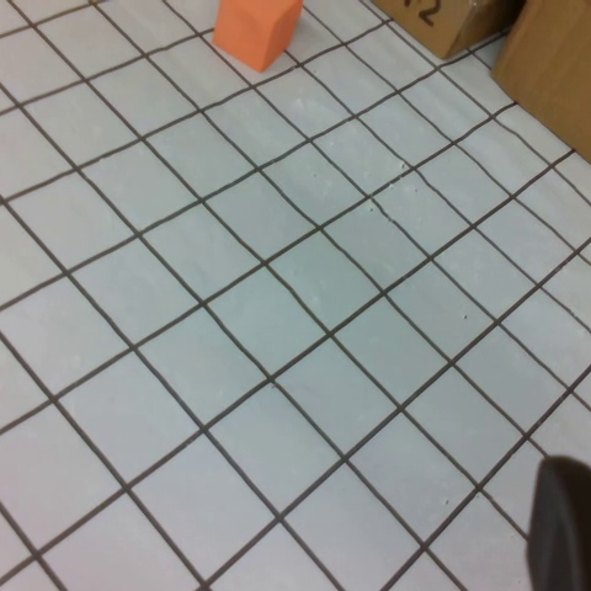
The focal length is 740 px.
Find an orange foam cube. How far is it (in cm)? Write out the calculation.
Position in the image: (259, 27)
Opposite edges: (213, 36), (292, 36)
Apparent size = 292 - 213 = 79 px
True size ~ 4.6 cm
Depth = focal length * true size / apparent size = 740 * 4.6 / 79 = 43.1 cm
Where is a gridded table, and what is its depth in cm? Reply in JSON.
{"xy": [271, 309], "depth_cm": 35.1}
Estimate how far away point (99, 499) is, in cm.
28.8
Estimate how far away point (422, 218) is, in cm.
40.5
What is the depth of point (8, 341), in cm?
31.1
